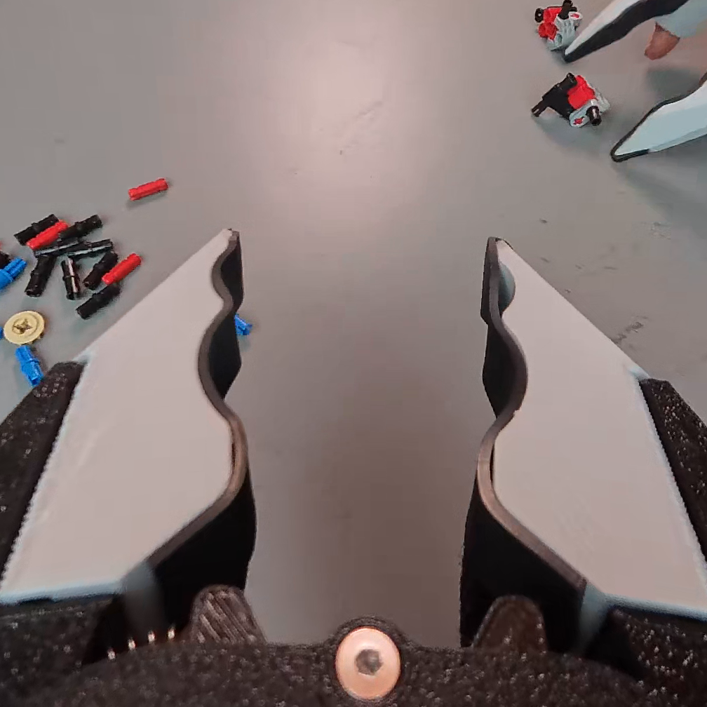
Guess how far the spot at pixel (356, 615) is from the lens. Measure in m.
Along the camera's viewing axis, the spot at pixel (356, 615) is 0.169 m out.
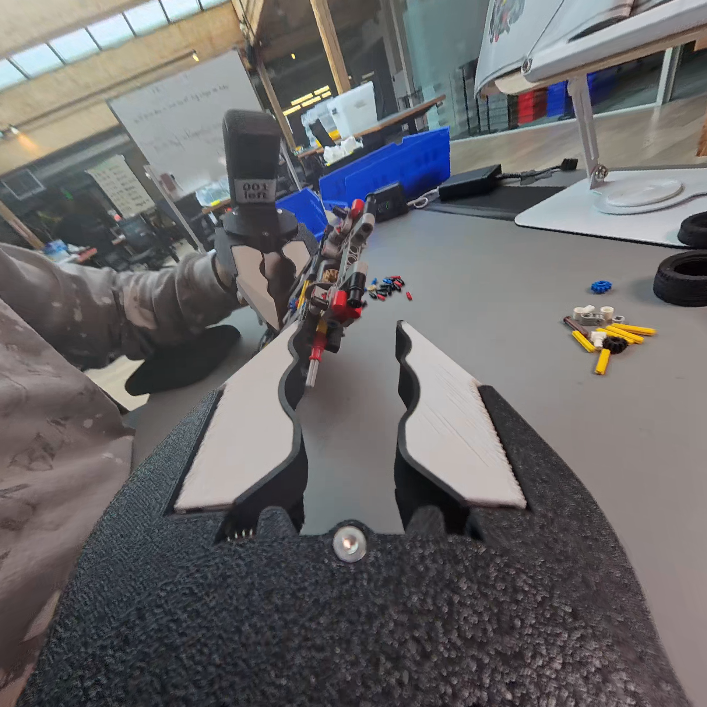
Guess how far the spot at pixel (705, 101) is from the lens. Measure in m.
Along the camera's viewing axis, the spot at pixel (705, 101) is 2.355 m out.
